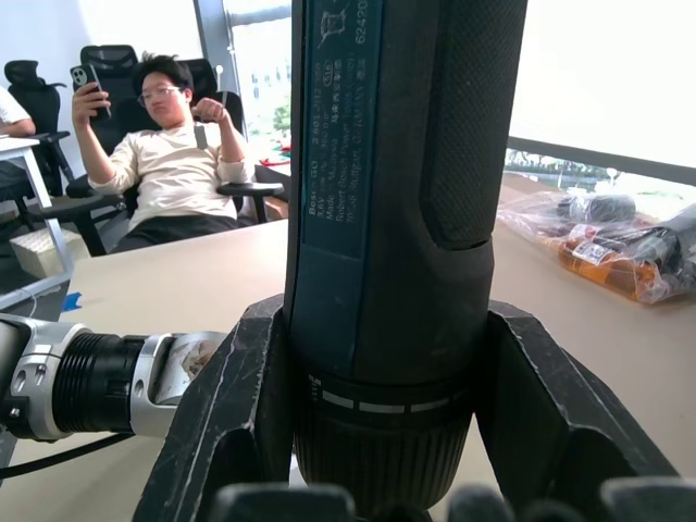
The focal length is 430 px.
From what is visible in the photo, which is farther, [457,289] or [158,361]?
[158,361]

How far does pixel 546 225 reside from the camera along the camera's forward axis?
22.54 inches

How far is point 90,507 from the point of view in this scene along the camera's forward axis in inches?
10.56

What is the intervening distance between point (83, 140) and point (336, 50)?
154.6 centimetres

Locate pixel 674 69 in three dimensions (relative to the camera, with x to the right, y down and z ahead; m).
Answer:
(0.561, -0.318, 0.731)

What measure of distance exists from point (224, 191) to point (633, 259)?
126.9 centimetres

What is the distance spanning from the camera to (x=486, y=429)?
0.080 meters

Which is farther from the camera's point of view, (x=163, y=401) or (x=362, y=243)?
(x=163, y=401)

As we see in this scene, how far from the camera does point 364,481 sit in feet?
0.257

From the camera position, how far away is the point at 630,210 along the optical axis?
0.538 metres

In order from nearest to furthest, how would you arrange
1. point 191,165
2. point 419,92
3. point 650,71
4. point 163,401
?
1. point 419,92
2. point 163,401
3. point 650,71
4. point 191,165

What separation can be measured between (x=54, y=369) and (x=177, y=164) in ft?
4.564

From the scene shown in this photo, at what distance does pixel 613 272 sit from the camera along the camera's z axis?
453 millimetres

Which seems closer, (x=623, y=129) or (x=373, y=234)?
(x=373, y=234)

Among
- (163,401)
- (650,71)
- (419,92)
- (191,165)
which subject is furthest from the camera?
(191,165)

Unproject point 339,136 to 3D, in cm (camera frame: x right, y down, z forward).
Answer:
(-0.1, -1.7, 6.3)

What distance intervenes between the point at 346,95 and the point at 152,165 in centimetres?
161.6

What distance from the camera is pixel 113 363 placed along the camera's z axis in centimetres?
23.0

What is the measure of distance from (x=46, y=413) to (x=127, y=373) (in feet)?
0.140

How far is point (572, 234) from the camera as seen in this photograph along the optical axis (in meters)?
0.529

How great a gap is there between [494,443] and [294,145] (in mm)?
63

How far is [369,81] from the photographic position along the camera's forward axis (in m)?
0.059

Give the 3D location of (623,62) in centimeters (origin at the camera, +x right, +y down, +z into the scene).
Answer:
(51.8, -36.0, 79.8)
